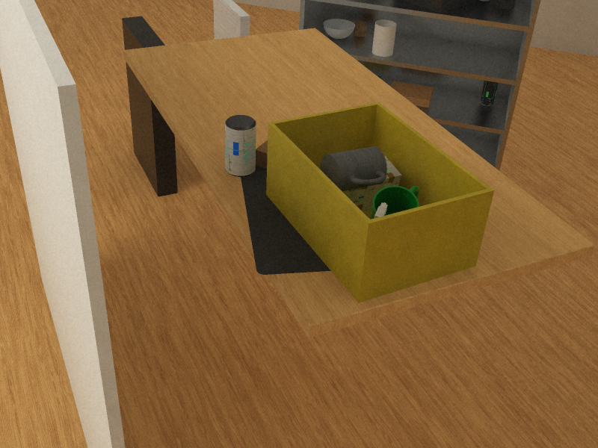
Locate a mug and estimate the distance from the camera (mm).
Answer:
[355, 168], 1364 mm

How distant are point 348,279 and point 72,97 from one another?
627 mm

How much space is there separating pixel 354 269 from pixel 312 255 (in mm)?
142

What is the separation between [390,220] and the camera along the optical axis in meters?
1.191

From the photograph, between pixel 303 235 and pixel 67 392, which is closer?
pixel 303 235

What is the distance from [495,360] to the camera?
2.280m

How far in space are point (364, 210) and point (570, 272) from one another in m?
1.471

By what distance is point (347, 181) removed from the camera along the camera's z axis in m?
1.362

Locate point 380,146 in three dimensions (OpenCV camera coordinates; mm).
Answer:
(175, -167, 1566)

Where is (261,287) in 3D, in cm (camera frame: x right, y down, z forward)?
(-12.8, 22.1, 251.0)

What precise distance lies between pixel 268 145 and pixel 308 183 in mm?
171

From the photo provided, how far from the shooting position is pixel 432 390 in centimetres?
216.4

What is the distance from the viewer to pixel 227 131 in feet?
5.047

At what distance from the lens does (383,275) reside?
125.8cm

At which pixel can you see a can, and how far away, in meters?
[240, 145], 1.543 meters

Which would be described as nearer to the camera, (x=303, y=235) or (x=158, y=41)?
(x=303, y=235)

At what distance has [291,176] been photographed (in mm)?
1402

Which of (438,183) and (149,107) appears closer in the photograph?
(438,183)

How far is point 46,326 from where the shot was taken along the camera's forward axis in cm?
230.1
